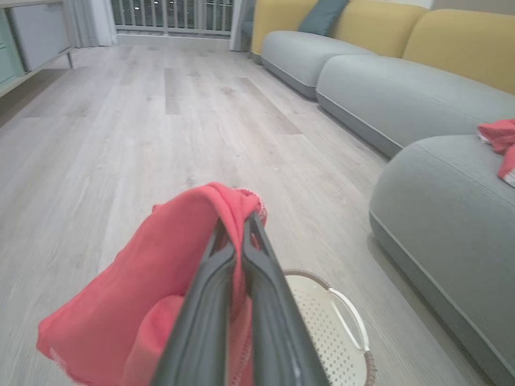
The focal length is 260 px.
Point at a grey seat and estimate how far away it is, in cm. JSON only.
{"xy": [487, 242], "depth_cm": 46.1}
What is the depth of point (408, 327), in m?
0.603
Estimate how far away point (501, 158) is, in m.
0.528
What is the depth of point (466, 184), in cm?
51.0
